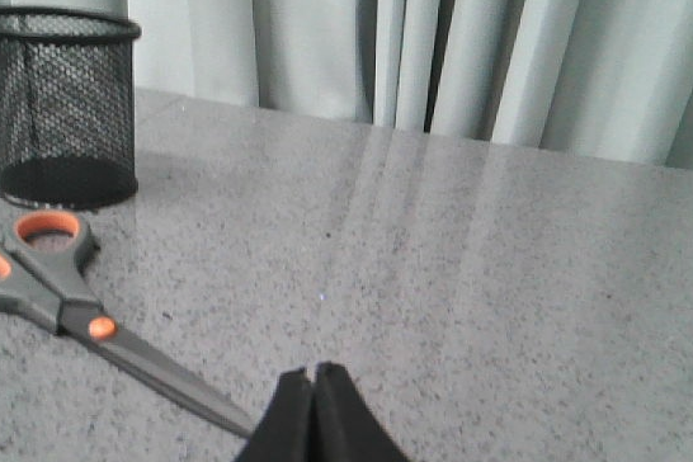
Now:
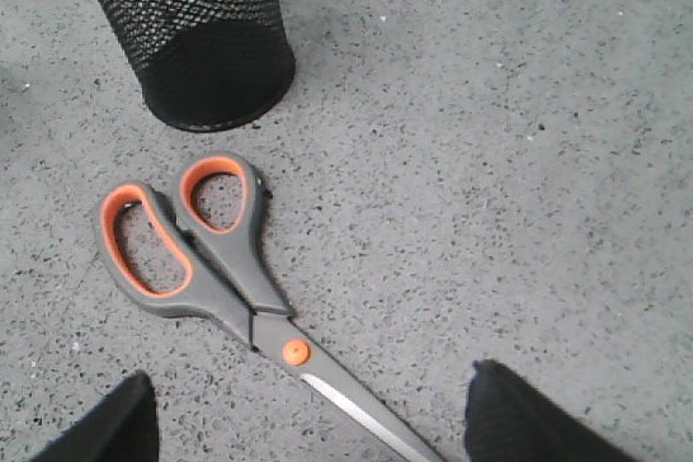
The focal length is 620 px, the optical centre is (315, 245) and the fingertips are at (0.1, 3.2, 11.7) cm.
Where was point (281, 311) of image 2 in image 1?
[93, 303]
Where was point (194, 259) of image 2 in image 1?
[14, 264]
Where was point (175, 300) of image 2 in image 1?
out of view
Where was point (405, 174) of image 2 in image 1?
[221, 247]
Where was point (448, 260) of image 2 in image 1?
[251, 293]
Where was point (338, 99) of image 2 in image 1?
[171, 207]
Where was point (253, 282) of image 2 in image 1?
[69, 283]
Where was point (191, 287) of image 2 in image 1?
[4, 280]
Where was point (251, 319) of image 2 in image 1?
[62, 306]
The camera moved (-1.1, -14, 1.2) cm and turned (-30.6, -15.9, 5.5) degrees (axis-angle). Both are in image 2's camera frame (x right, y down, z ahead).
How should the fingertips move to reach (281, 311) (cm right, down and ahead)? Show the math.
Same point in image 1: (93, 303)
Lens distortion: small
Corrected for the turn = (93, 303) rotated by (30.6, 15.9, -5.5) degrees = (256, -28)
Disparity in y = -28 - 311 = -339 px
Pixels from centre = -28 - 245 = -273 px
Depth = (focal length * move down - pixels from centre * move ahead) / disparity = (620 * (-14) - (-273) * 1.2) / (-339) = (-8680 - (-327.6)) / (-339) = -8352.4 / (-339) = 24.6 cm
Right of the camera = (x - centre x) * depth / focal length = (281 - 315) * 24.6 / 620 = -1.3 cm
Down from the camera = (y - centre y) * depth / focal length = (311 - 245) * 24.6 / 620 = 2.6 cm
From the fingertips = (right, down, depth) - fingertips = (-1.3, 2.6, 24.6) - (0.1, 3.2, 11.7) = (-1.4, -0.6, 12.9) cm
Between the fingers? no
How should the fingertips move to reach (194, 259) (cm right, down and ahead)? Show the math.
Same point in image 1: (14, 264)
Lens distortion: small
Corrected for the turn = (14, 264) rotated by (30.6, 15.9, -5.5) degrees = (173, -59)
Disparity in y = -59 - 259 = -318 px
Pixels from centre = -59 - 245 = -304 px
Depth = (focal length * move down - pixels from centre * move ahead) / disparity = (620 * (-14) - (-304) * 1.2) / (-318) = (-8680 - (-364.8)) / (-318) = -8315.2 / (-318) = 26.1 cm
Right of the camera = (x - centre x) * depth / focal length = (194 - 315) * 26.1 / 620 = -5.1 cm
Down from the camera = (y - centre y) * depth / focal length = (259 - 245) * 26.1 / 620 = 0.6 cm
From the fingertips = (right, down, depth) - fingertips = (-5.1, 0.6, 26.1) - (0.1, 3.2, 11.7) = (-5.2, -2.6, 14.4) cm
Between the fingers? no
